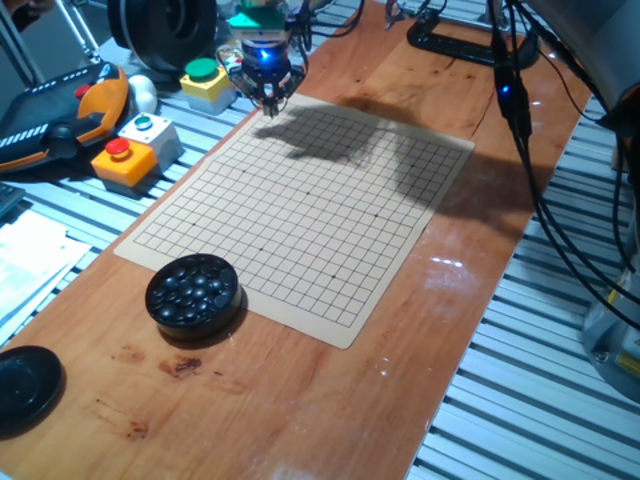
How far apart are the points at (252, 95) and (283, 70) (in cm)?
7.9
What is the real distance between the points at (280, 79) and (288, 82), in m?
0.032
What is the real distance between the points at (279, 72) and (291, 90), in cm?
4.3
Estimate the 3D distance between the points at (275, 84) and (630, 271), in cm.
69.0
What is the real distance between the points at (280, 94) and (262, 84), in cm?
4.5
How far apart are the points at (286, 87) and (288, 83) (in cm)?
0.9
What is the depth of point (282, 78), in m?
1.086
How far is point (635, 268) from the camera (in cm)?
70.5
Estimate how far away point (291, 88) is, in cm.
110.6
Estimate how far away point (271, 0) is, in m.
0.924
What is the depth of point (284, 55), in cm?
103.9
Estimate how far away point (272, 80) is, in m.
1.079
